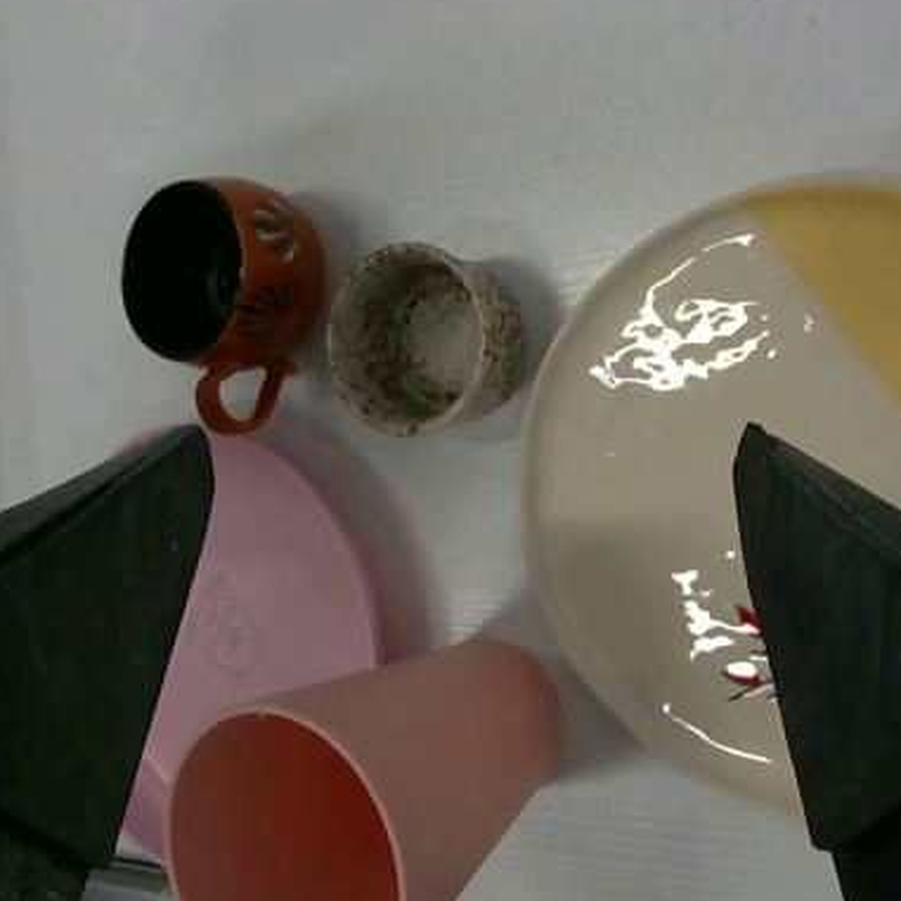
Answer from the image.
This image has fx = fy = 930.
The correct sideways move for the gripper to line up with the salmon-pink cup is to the left.
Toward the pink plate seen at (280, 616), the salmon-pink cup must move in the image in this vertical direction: up.
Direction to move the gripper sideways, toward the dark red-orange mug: left.
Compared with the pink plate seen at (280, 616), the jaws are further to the right in the image.
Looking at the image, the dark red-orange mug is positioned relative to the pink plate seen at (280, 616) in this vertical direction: up.
